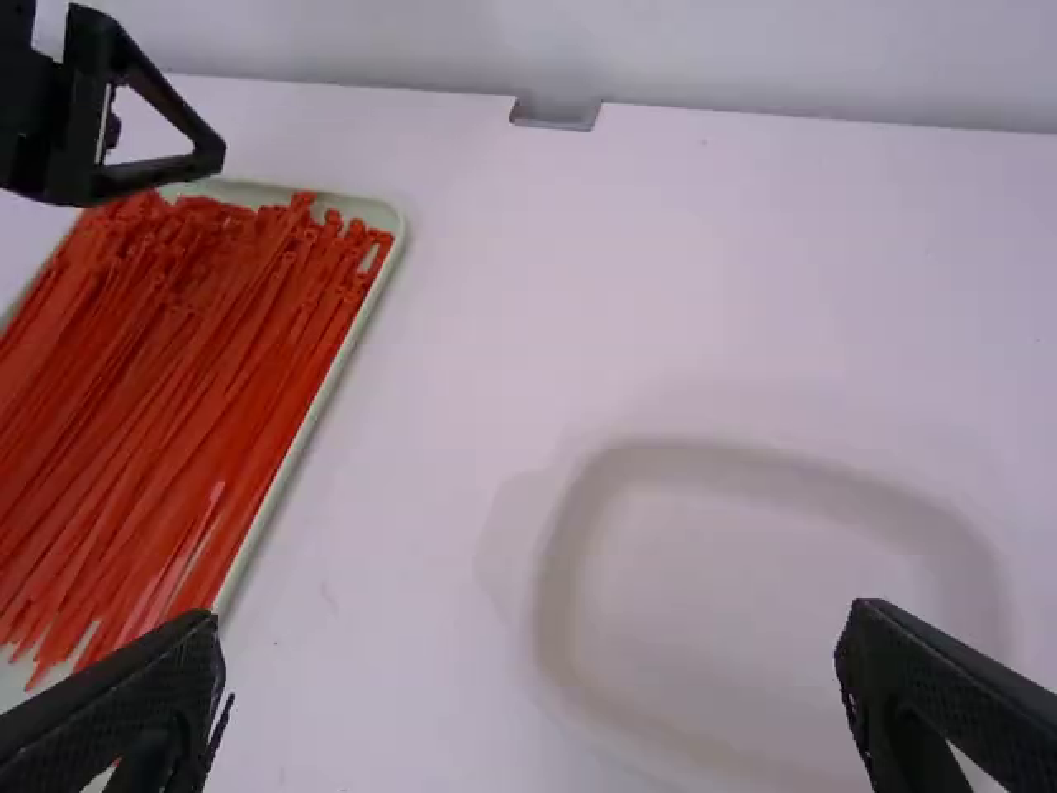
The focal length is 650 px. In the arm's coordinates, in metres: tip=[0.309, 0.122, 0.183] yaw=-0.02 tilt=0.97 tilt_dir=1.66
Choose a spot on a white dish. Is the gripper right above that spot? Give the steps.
White dish: pixel (760, 580)
Going straight down, the gripper lands at: (608, 717)
Offset right in the image ≈ 0.072 m
Offset up in the image ≈ 0.058 m
Image right, in the arm's axes = (cos(yaw), sin(yaw)) = (cos(-0.02), sin(-0.02)) = (1.000, -0.020)
Image up, in the arm's axes = (-sin(yaw), cos(yaw)) = (0.020, 1.000)
Move = offset right · image right + offset up · image up = 0.072 · (1.000, -0.020) + 0.058 · (0.020, 1.000) = (0.073, 0.057) m
New position = tip + move = (0.309, 0.122) + (0.073, 0.057) = (0.382, 0.179) m
Length of the move = √(0.073² + 0.057²) = 0.093 m
Lined up (within 0.02 m)? 0.093 ≥ 0.02, so no
